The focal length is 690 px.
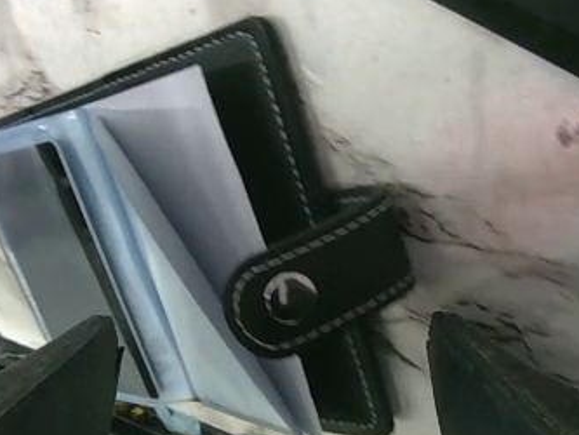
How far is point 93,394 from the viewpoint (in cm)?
12.3

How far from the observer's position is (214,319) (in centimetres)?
18.4

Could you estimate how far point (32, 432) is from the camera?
0.096 metres

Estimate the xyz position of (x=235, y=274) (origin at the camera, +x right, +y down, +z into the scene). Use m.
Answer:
(-0.010, 0.010, 0.126)

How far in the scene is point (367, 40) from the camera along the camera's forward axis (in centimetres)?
13.4

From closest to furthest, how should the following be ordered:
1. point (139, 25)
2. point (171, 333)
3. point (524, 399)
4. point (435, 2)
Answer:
point (524, 399)
point (435, 2)
point (139, 25)
point (171, 333)

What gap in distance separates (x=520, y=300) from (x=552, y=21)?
0.055 metres

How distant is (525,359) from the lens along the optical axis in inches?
5.52

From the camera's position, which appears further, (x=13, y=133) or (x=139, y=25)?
(x=13, y=133)

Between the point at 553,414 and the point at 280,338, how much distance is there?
56 millimetres

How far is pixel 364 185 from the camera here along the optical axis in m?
0.149

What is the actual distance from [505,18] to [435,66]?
1.7 cm

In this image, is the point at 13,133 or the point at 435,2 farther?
the point at 13,133

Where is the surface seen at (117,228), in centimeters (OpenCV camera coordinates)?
(-4.8, 0.3, 19.2)

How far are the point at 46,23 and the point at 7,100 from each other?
40 millimetres

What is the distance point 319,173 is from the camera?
155 mm

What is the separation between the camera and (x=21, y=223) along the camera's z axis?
0.222 meters

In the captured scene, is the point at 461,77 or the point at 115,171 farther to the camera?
the point at 115,171

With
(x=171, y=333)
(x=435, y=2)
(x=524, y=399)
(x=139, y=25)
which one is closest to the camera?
(x=524, y=399)

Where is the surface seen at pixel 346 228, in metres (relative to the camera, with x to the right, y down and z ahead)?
(0.011, 0.002, 0.133)

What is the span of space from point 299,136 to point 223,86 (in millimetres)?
20

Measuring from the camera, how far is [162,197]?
17.6cm

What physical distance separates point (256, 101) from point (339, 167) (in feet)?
0.076
